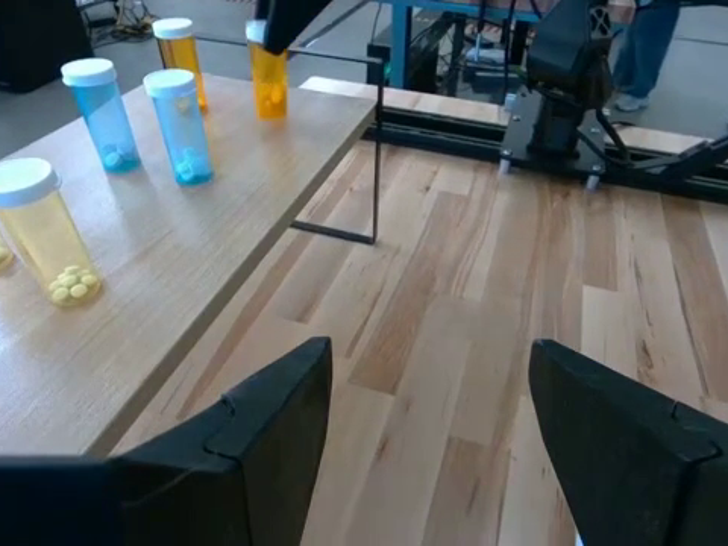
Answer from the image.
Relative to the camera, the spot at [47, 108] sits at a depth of 102.8 inches.
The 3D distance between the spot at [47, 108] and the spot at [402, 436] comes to 116.8 inches.
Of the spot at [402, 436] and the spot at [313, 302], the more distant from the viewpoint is the spot at [313, 302].
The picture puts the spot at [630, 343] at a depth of 15.5 inches.
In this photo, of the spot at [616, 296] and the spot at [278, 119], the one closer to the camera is the spot at [278, 119].
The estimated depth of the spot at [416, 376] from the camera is 14.7 inches.
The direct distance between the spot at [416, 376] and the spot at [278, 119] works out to 8.7 inches.
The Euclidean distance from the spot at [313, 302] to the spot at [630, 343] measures 10.7 inches.
